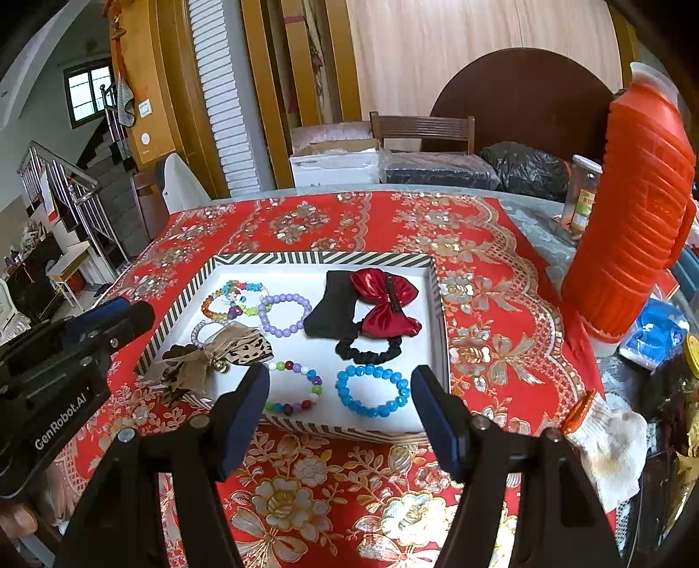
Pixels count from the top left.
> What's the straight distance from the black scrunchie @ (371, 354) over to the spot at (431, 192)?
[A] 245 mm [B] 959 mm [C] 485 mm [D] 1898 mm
[C] 485 mm
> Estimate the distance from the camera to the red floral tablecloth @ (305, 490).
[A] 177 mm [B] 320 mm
[A] 177 mm
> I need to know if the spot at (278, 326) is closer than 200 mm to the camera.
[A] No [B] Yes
[A] No
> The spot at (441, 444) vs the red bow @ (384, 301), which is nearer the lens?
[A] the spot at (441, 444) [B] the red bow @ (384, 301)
[A] the spot at (441, 444)
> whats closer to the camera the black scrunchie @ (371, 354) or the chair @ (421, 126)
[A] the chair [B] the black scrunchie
[B] the black scrunchie
